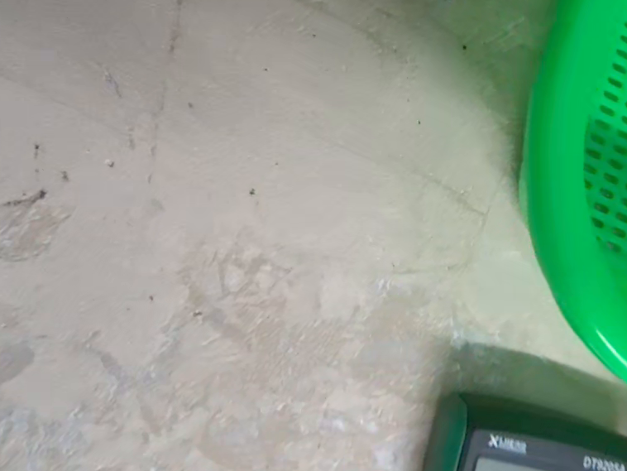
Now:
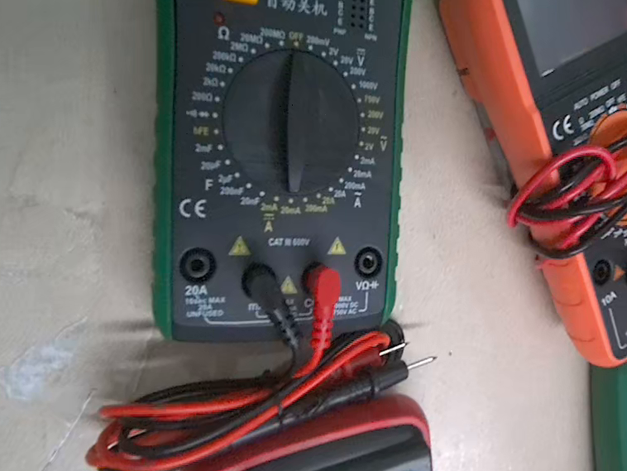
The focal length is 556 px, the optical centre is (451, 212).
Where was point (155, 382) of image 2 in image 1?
out of view
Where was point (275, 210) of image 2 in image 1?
out of view
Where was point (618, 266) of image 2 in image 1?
out of view
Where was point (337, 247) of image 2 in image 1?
out of view
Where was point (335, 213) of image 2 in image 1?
out of view
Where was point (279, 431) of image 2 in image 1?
out of view
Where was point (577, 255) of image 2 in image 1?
out of view
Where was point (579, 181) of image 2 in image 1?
out of view
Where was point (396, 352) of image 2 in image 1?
out of view
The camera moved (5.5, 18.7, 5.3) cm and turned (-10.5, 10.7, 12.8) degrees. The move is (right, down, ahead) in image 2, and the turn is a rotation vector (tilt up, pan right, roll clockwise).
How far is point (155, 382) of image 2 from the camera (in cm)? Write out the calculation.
Match in image 1: out of view, so can't triangulate
Depth by eye ≈ 18.7 cm
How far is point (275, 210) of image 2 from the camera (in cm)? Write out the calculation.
Match in image 1: out of view, so can't triangulate
Depth by eye ≈ 17.7 cm
